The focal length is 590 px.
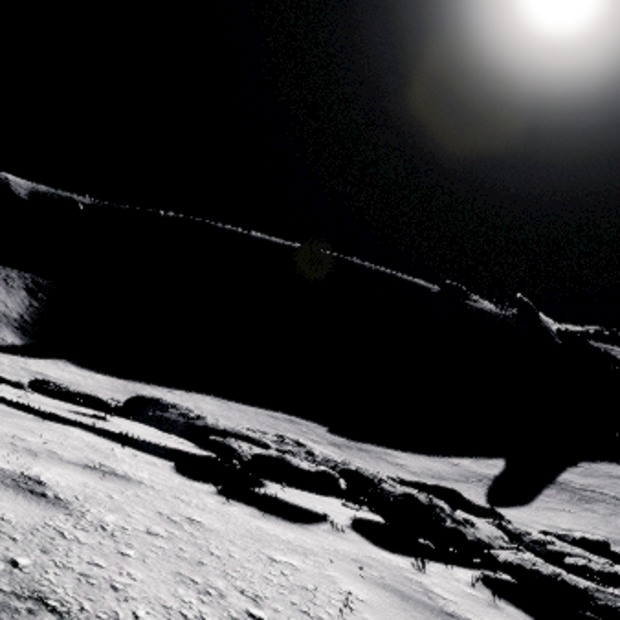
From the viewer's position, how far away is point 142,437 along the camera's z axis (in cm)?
729

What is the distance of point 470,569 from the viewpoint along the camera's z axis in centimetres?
488

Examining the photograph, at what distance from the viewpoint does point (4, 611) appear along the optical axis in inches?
68.7

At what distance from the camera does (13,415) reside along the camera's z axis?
213 inches

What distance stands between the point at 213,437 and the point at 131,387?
53.3 metres

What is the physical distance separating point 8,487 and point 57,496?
10.0 inches

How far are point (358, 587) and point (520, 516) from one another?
144 feet

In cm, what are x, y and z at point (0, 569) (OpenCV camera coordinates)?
(-112, 95, 197)

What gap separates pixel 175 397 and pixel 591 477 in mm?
41190

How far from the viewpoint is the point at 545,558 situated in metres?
8.19

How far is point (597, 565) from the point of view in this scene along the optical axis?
7208 mm

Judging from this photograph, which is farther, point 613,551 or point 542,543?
point 613,551

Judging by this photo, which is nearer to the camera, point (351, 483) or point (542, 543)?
point (351, 483)

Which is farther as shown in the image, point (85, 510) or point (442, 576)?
point (442, 576)

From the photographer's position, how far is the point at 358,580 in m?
3.35

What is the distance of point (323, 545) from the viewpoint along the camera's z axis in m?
3.84

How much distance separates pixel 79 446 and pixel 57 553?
8.78ft

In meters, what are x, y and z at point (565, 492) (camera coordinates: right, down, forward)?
(21.69, 16.09, 52.88)

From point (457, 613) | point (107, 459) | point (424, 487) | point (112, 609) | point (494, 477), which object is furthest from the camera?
point (494, 477)

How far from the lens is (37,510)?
2.59 m

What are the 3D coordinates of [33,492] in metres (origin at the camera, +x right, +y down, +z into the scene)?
(-1.41, 0.94, 2.81)

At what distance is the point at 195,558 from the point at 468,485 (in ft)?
168

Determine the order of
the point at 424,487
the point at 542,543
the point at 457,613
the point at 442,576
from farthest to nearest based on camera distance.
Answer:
the point at 424,487 → the point at 542,543 → the point at 442,576 → the point at 457,613
